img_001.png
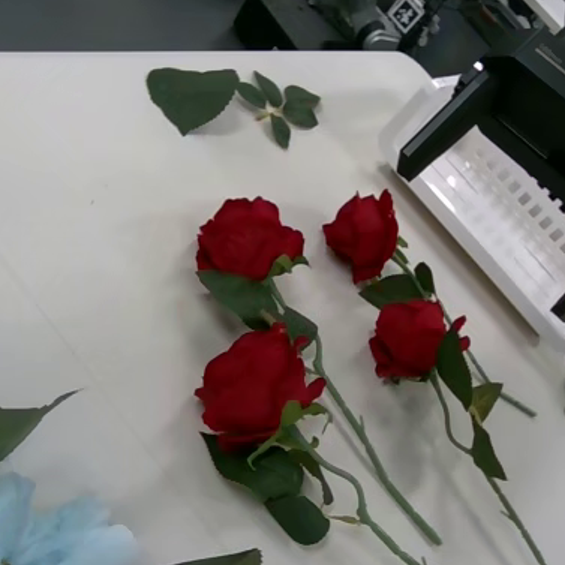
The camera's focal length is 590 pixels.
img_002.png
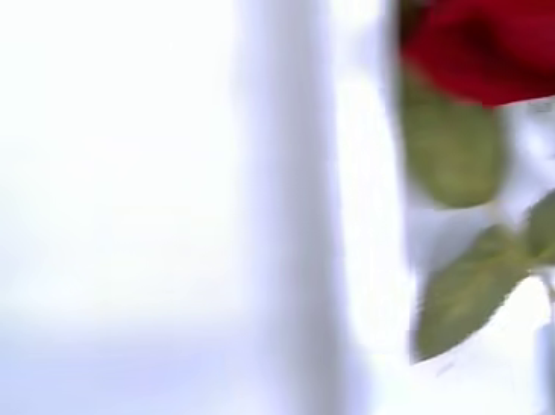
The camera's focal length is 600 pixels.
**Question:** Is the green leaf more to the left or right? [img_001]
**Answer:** Left.

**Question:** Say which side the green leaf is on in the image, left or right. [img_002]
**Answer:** Right.

